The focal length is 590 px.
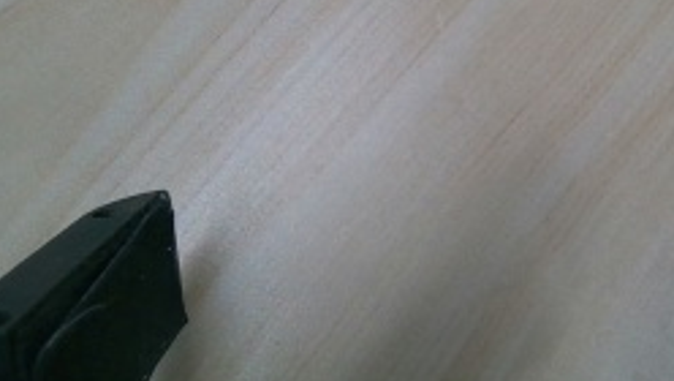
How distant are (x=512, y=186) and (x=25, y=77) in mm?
102

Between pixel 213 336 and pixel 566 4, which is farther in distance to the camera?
pixel 566 4

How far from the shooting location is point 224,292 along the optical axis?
0.11 metres

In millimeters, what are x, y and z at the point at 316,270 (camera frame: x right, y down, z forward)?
(-4, 16, 117)

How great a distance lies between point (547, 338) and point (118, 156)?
0.304 ft

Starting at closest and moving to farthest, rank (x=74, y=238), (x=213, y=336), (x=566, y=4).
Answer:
(x=74, y=238), (x=213, y=336), (x=566, y=4)

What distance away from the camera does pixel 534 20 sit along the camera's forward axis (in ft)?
0.44

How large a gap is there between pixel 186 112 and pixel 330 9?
0.129 ft

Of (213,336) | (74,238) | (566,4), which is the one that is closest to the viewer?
(74,238)

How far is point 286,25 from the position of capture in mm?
130

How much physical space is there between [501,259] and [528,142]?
2.7cm

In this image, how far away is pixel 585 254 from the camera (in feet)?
0.40

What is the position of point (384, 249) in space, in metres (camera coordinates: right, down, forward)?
(0.010, 0.012, 0.119)

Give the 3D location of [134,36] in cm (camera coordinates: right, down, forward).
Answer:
(-4.2, -3.2, 12.6)

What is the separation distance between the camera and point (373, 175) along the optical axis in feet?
0.40

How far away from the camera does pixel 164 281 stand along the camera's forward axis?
8.6 cm

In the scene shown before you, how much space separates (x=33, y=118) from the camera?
0.12 meters

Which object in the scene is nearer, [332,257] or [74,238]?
[74,238]

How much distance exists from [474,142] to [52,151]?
8.5cm

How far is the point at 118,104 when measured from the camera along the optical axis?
0.401 ft

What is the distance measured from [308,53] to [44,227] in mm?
62

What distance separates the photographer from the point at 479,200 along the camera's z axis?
0.12 m

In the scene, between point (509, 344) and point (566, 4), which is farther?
point (566, 4)
